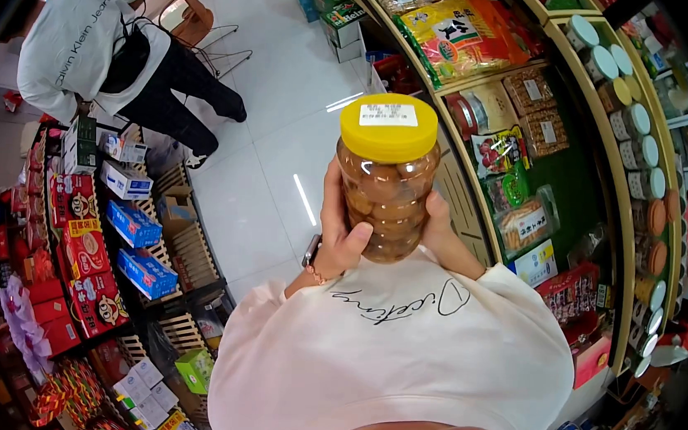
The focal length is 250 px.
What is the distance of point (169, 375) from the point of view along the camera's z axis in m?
0.937

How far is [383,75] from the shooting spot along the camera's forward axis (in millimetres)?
1191

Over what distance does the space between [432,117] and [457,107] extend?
75.8 centimetres

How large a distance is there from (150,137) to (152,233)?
746mm

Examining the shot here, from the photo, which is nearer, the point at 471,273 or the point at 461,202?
the point at 471,273

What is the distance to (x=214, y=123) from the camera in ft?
5.071

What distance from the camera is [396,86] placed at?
49.10 inches

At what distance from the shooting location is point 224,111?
1328mm

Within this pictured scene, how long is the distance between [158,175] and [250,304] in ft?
5.620

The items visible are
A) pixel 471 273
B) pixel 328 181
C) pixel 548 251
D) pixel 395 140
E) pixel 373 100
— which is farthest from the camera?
pixel 548 251

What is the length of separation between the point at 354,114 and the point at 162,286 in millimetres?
1298

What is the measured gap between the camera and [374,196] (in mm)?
197

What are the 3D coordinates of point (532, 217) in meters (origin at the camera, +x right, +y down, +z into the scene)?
(0.677, -0.001, 0.729)

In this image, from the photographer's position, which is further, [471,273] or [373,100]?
[471,273]

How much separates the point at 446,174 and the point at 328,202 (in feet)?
3.436

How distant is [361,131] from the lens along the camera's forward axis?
0.532ft

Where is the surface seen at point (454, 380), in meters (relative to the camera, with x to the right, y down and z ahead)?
(0.095, 0.138, 0.166)

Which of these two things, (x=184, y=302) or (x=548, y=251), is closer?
(x=548, y=251)

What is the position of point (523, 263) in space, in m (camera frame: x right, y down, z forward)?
(0.684, 0.175, 0.773)

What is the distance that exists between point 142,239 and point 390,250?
1263 millimetres

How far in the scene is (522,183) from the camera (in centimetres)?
74.9

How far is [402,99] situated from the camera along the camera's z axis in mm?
177

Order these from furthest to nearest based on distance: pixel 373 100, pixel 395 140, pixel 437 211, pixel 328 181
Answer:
1. pixel 328 181
2. pixel 437 211
3. pixel 373 100
4. pixel 395 140
